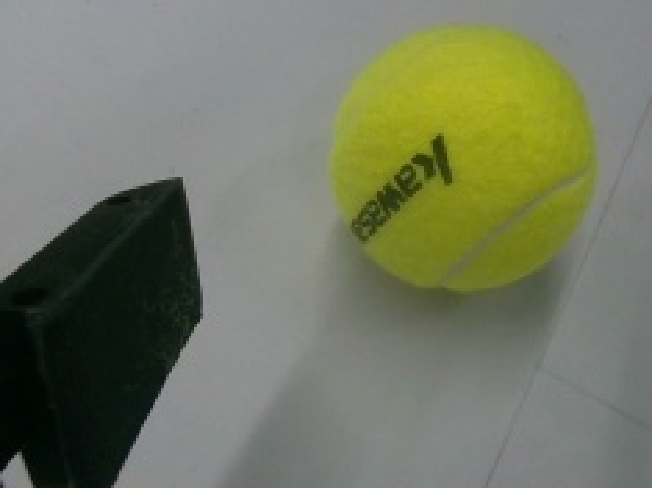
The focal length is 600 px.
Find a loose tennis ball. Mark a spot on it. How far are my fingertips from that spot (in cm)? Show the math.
Where the fingertips would meet: at (434, 237), depth ≈ 10.8 cm
Loose tennis ball: at (464, 156), depth ≈ 12.4 cm
Ahead = object depth - fingertip depth = 12.4 - 10.8 = 1.6 cm
Right of the fingertips ≈ 0.7 cm
Down from the fingertips ≈ -1.7 cm
Straight-line distance = sqrt(ahead^2 + right^2 + down^2) = sqrt(1.6^2 + 0.7^2 + (-1.7)^2) = 2.4 cm
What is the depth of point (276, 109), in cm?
19.8
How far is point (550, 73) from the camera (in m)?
0.133
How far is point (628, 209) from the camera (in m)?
0.202
